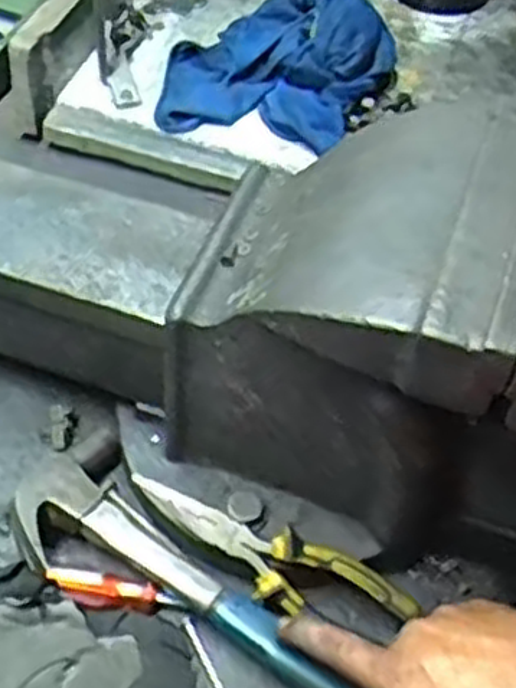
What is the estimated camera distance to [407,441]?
0.57m

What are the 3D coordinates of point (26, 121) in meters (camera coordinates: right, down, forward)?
(-0.228, -0.220, 0.932)

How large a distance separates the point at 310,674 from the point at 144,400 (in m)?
0.21

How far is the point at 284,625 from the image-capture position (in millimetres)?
587

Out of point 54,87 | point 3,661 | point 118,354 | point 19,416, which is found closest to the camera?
point 3,661

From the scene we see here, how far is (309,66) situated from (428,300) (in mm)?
505

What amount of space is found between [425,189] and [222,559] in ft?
0.91

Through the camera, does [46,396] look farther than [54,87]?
No

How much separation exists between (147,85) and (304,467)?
49.6 centimetres

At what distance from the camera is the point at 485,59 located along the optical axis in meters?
1.03

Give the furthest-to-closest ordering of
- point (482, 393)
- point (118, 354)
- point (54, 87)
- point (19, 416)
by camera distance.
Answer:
1. point (54, 87)
2. point (19, 416)
3. point (118, 354)
4. point (482, 393)

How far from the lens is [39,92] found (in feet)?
2.99

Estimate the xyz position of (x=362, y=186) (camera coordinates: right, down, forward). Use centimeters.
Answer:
(6.0, -9.1, 56.2)

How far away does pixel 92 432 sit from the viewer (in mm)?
702

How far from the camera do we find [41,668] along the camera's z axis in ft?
1.82

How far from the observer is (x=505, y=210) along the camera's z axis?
510 millimetres

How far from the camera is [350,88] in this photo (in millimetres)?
928

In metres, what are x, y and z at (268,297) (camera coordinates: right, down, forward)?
(0.005, -0.025, 0.521)

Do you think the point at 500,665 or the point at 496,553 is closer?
the point at 500,665

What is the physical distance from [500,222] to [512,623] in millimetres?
217

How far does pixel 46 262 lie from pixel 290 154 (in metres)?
0.34

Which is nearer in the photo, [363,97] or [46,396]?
[46,396]

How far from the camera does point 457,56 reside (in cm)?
104.2
